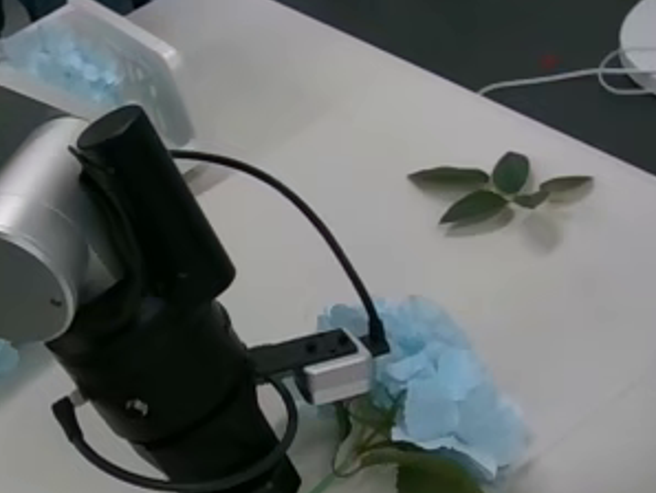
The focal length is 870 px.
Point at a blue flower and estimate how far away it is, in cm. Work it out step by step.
Location: (434, 384)
Endpoints: (379, 314), (493, 478)
Size in the image = √((493 − 379)² + (478 − 314)²) = 200 px
True size ≈ 12.3 cm
Depth = focal length × true size ÷ size in the image = 870 × 12.3 ÷ 200 = 53.5 cm
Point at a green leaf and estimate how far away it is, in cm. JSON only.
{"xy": [511, 172], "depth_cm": 71.9}
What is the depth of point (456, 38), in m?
2.29
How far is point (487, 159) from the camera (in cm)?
74.8
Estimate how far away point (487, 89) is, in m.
2.09
